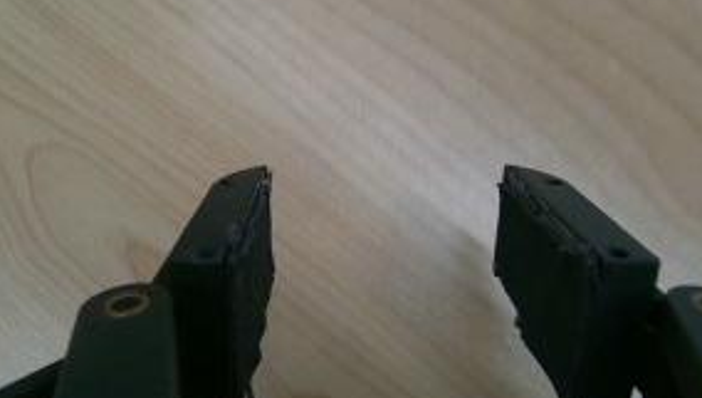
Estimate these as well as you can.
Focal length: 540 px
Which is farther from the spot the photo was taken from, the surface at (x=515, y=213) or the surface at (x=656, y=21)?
surface at (x=656, y=21)
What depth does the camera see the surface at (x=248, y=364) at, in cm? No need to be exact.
8
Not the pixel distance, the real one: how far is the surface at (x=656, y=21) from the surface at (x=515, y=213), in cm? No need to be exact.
9
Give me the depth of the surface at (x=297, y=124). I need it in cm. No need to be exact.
14
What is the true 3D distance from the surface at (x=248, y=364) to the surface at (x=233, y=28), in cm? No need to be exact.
11
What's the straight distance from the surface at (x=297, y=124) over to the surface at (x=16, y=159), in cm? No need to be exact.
8
